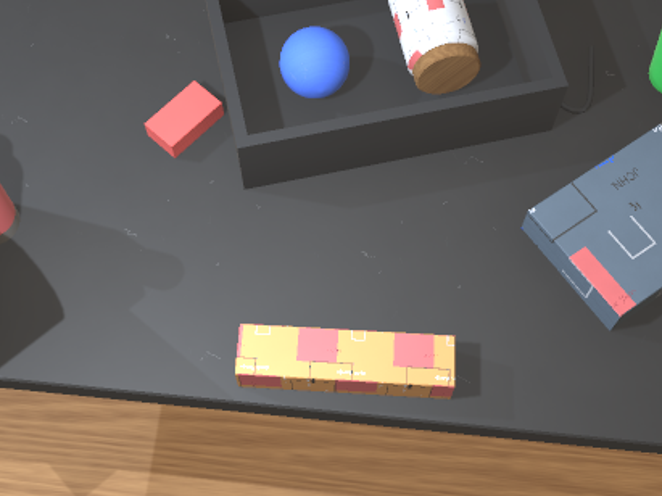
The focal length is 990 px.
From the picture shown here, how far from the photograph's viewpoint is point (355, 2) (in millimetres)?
1020

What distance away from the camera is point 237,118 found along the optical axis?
0.877 meters

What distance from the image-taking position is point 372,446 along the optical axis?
154.7 centimetres

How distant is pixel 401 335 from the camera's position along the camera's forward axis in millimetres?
832

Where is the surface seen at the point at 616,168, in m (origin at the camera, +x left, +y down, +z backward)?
(-0.257, -0.072, -0.900)

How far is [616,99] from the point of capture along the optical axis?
97.4 centimetres

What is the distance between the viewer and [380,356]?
32.45 inches

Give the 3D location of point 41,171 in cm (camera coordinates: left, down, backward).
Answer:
(27.5, -7.2, -94.1)

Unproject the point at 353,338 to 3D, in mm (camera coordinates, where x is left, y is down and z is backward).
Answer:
(-19, 77, -831)

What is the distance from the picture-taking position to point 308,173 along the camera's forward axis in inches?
36.64

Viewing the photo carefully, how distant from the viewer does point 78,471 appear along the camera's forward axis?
1.531 metres

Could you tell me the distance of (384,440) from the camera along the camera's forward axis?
61.09 inches

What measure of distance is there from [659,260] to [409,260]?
217mm
